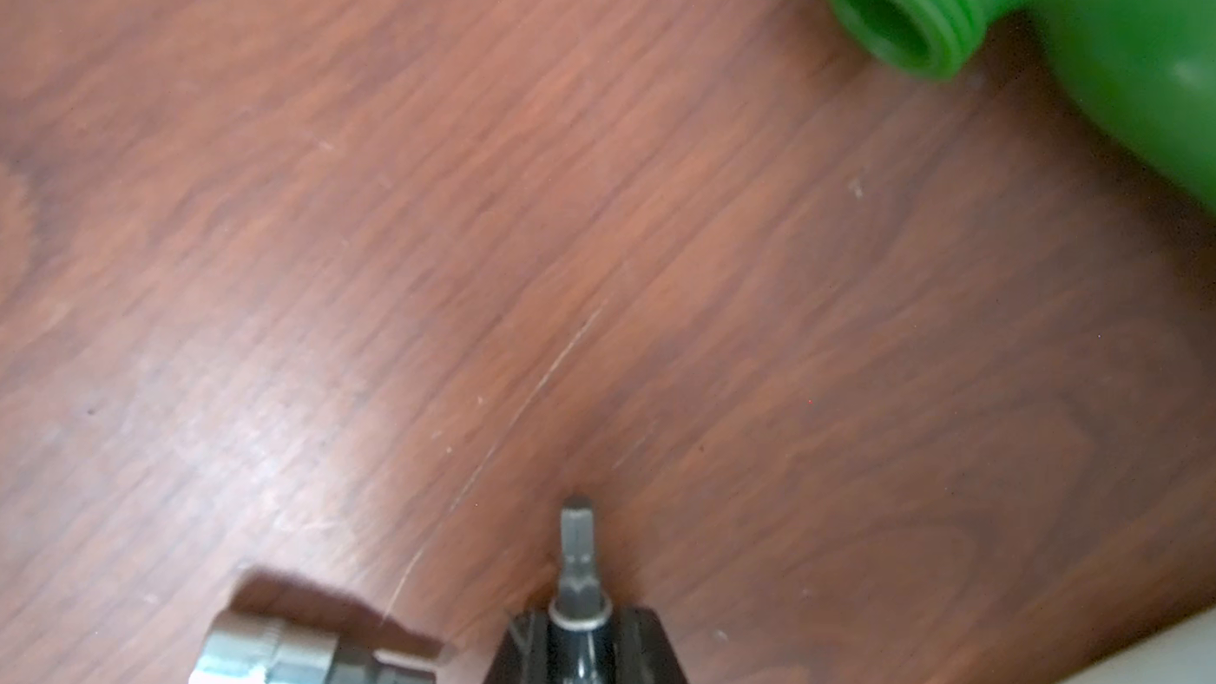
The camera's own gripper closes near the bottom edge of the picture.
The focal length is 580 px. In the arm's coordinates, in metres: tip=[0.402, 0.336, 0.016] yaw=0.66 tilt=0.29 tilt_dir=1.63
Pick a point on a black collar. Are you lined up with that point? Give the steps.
Black collar: pixel (581, 671)
Where the gripper would land: (593, 649)
Offset right in the picture ≈ -0.003 m
Offset up in the picture ≈ 0.005 m (as if seen from straight overhead; perspective puts the point's pixel below the landing spot)
Picture right, in the arm's axes = (cos(yaw), sin(yaw)) = (cos(0.66), sin(0.66)) = (0.790, 0.613)
Picture up, in the arm's axes = (-sin(yaw), cos(yaw)) = (-0.613, 0.790)
Move = offset right × picture right + offset up × picture up = -0.003 × (0.790, 0.613) + 0.005 × (-0.613, 0.790) = (-0.005, 0.002) m
Goal = tip + move = (0.402, 0.336) + (-0.005, 0.002) = (0.397, 0.338) m
Distance to move = √((-0.005)² + 0.002²) = 0.005 m
Lined up (within 0.02 m)? 0.005 < 0.02, so yes
